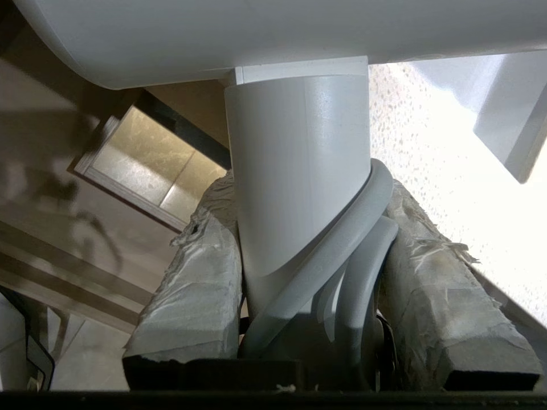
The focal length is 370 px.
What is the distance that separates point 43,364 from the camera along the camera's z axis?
0.78m

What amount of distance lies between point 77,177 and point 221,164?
0.964ft

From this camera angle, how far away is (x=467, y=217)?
0.39 m

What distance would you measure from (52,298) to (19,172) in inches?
9.62

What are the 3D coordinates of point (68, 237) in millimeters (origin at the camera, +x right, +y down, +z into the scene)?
(-392, 63, 709)

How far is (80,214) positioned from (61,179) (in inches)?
2.90

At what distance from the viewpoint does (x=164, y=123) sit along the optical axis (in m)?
0.79

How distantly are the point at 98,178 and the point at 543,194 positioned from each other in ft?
2.17

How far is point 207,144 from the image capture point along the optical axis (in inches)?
32.71

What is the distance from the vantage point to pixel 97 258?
734mm

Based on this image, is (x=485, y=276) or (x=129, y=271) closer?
(x=485, y=276)

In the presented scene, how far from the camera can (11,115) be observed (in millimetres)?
652

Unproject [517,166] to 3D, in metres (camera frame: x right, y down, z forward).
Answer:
(0.313, -0.049, 0.465)

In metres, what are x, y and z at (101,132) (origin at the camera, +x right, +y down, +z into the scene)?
(-0.291, -0.122, 0.629)

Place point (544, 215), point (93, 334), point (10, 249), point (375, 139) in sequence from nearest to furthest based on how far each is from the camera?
point (375, 139) < point (544, 215) < point (10, 249) < point (93, 334)

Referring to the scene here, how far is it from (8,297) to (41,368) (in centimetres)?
17.0

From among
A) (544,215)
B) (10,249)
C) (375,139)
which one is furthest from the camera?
(10,249)

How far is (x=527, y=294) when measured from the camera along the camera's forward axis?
1.469 feet

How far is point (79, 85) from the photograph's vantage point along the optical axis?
27.26 inches

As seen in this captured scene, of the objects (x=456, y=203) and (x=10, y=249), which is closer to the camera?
(x=456, y=203)

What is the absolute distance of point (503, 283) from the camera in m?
0.43

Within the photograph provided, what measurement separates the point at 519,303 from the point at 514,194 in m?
0.14

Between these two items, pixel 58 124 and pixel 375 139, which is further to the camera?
pixel 58 124
